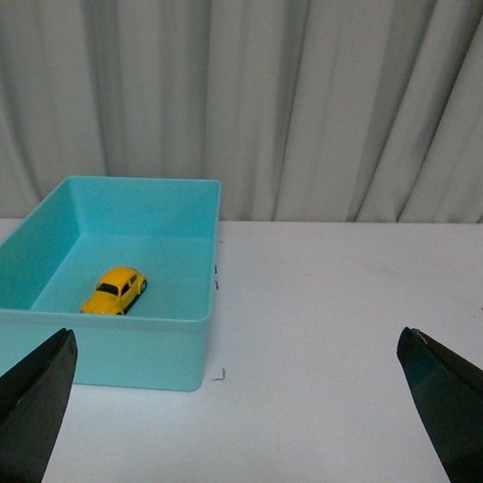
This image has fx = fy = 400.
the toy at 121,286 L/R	left
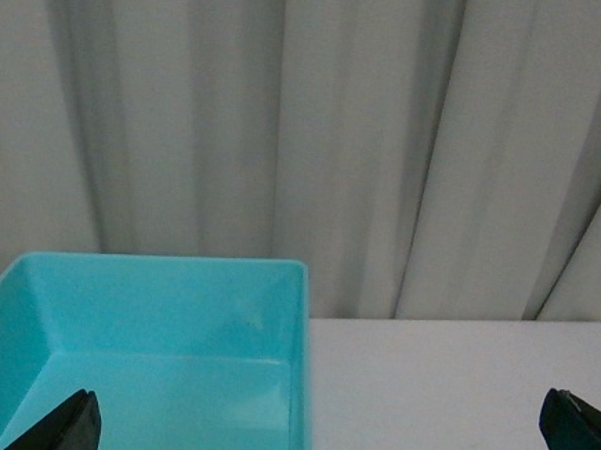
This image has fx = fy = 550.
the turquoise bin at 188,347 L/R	left
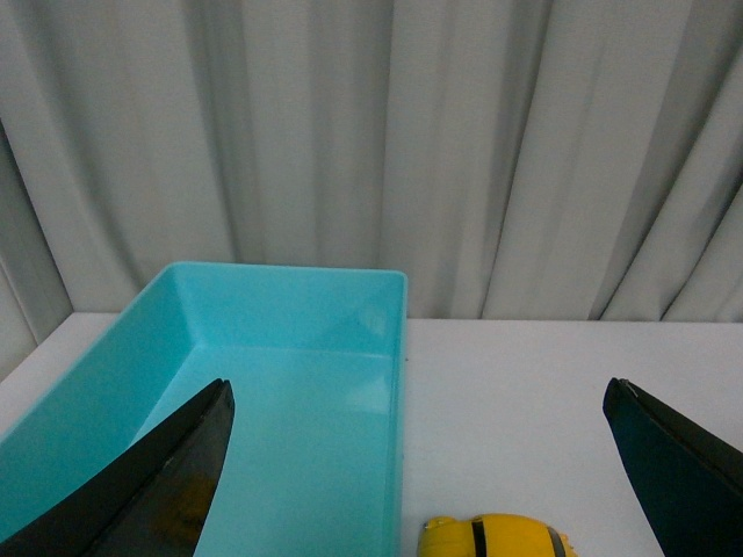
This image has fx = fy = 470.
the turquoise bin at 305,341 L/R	left
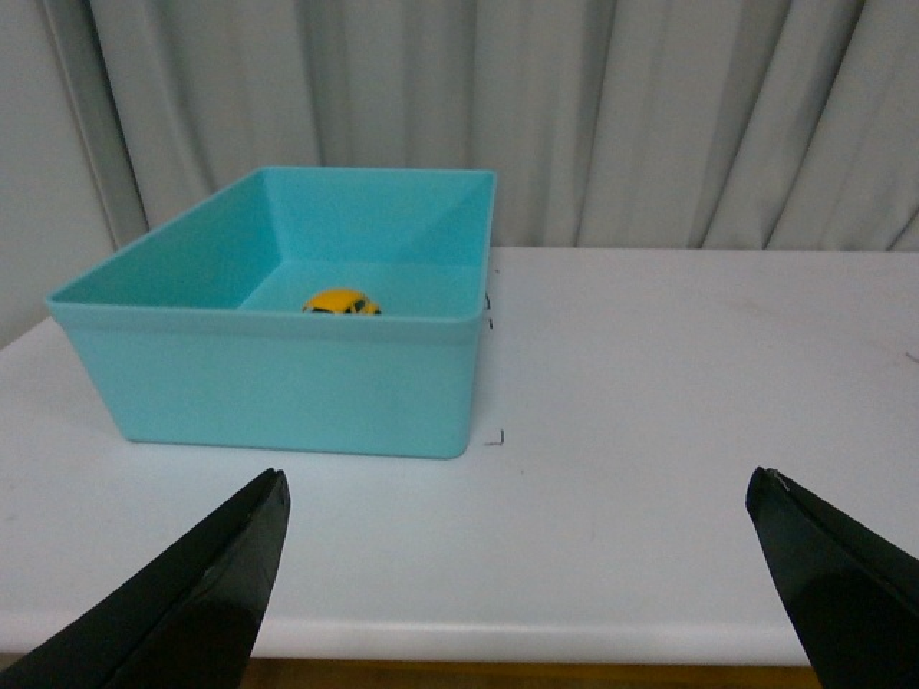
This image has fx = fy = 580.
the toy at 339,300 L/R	left
